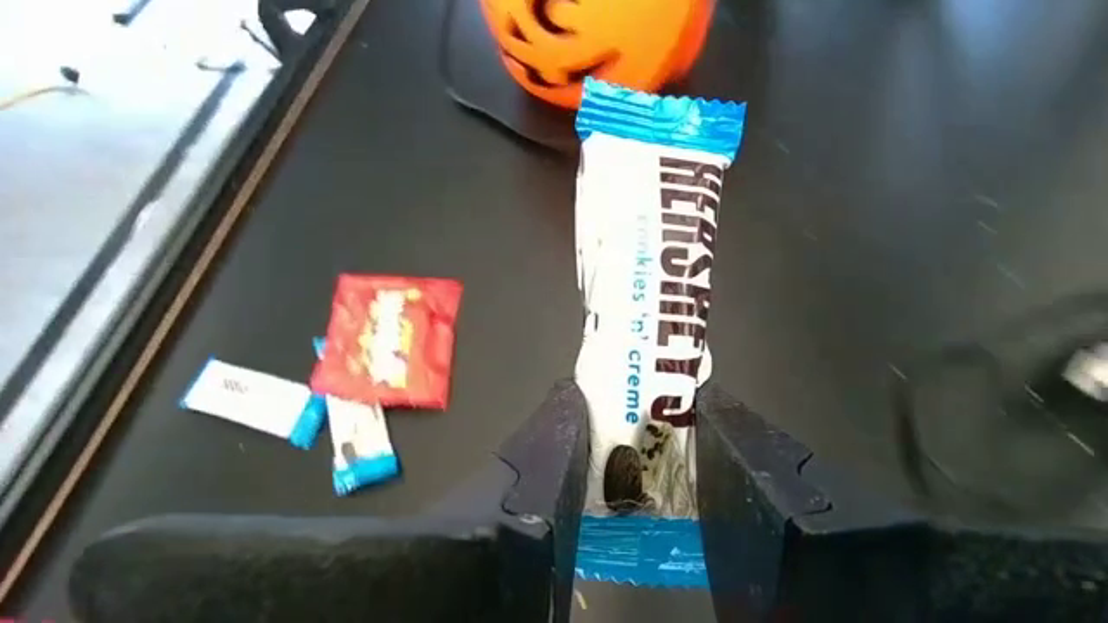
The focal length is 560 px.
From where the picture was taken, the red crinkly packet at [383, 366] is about 31.7 cm away.
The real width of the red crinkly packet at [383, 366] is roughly 7.8 cm.
